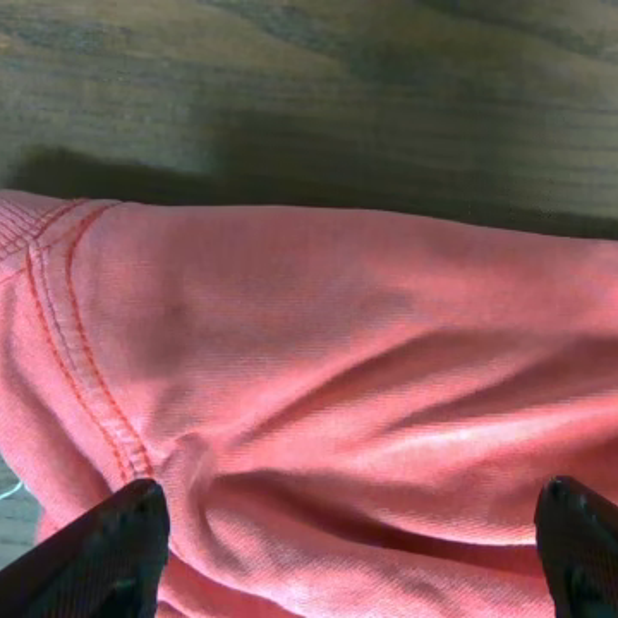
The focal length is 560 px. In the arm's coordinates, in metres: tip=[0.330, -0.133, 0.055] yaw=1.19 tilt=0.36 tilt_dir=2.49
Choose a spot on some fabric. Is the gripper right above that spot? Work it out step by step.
Fabric: pixel (352, 368)
Where the gripper would land: (331, 418)
Error right in the picture ≈ 0.006 m
Error up in the picture ≈ 0.013 m
Picture right, in the arm's axes = (cos(yaw), sin(yaw)) = (cos(1.19), sin(1.19)) = (0.372, 0.928)
Picture up, in the arm's axes = (-sin(yaw), cos(yaw)) = (-0.928, 0.372)
Move = error right * picture right + error up * picture up = 0.006 * (0.372, 0.928) + 0.013 * (-0.928, 0.372) = (-0.010, 0.010) m
New position = tip + move = (0.330, -0.133) + (-0.010, 0.010) = (0.320, -0.123) m
Length of the move = sqrt((-0.010)^2 + 0.010^2) = 0.014 m
Lined up (within 0.02 m)? 0.014 < 0.02, so yes
